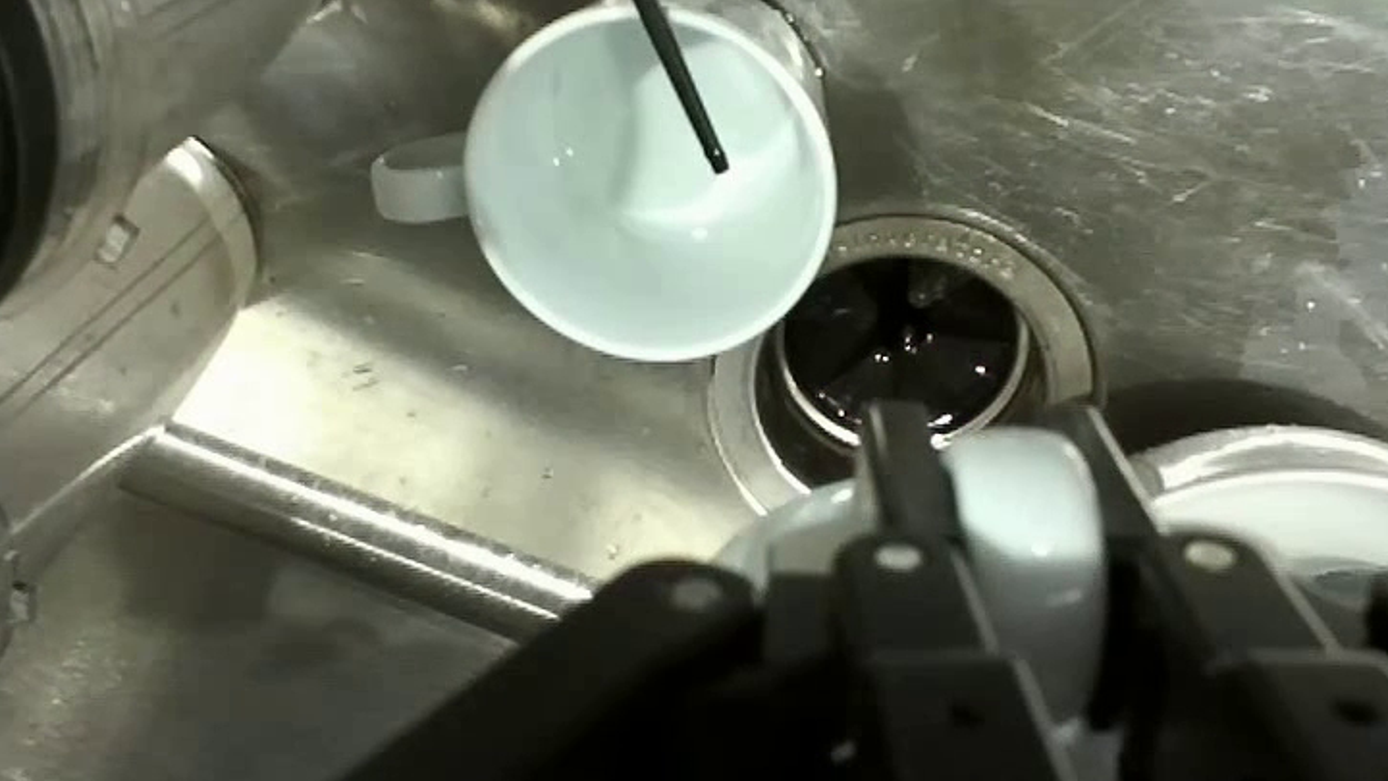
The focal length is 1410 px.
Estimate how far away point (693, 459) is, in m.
0.443
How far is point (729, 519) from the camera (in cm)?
44.9
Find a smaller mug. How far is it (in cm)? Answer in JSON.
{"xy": [658, 253], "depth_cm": 34.8}
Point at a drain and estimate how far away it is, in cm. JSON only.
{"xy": [932, 324], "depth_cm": 44.0}
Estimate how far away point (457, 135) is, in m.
0.359
